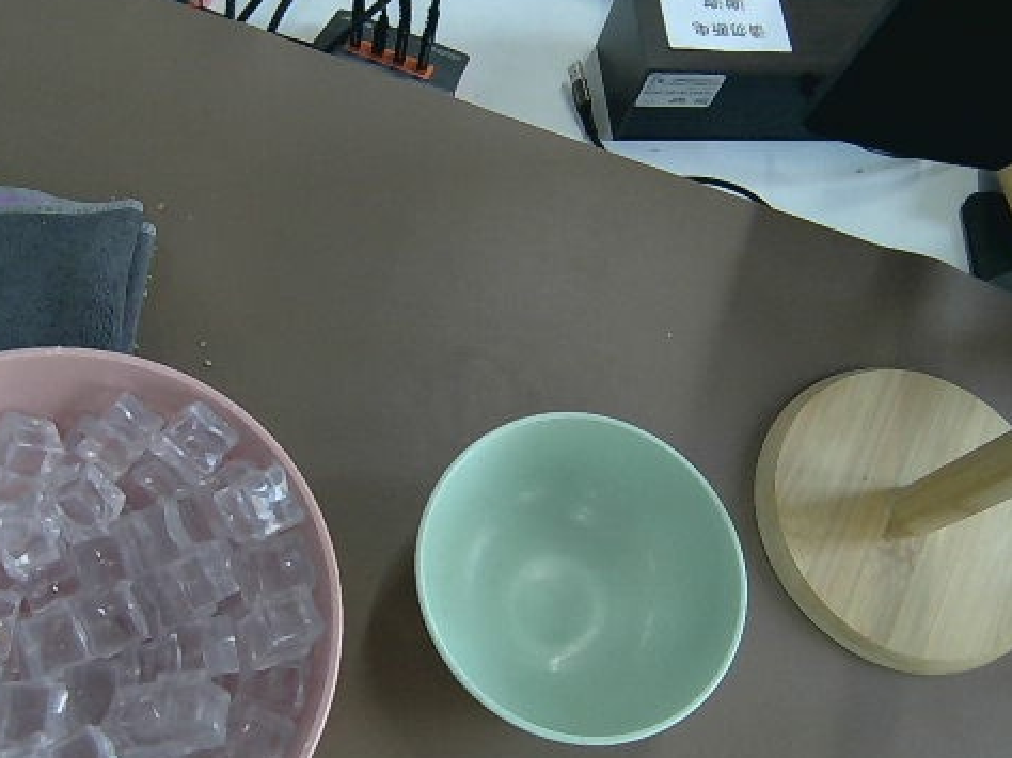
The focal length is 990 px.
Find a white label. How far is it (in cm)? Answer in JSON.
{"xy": [726, 16], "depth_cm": 61.9}
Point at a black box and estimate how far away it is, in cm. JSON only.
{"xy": [737, 107], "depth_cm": 63.9}
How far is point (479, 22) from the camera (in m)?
0.674
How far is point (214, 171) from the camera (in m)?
0.497
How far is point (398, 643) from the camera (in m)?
0.430
